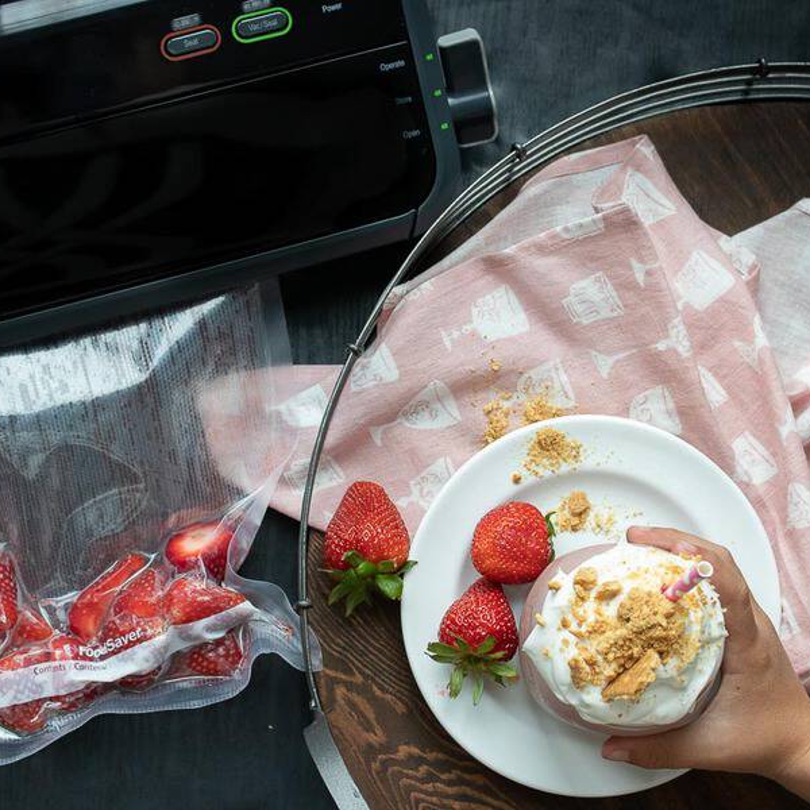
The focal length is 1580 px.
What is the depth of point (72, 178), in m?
0.769
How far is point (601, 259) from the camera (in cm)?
79.4
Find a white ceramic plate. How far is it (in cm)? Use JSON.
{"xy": [614, 489], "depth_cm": 78.6}
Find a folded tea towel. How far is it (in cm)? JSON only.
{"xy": [690, 365], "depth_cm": 79.1}
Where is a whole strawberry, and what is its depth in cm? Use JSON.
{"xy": [366, 547], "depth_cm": 76.5}
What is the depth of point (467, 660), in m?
0.753
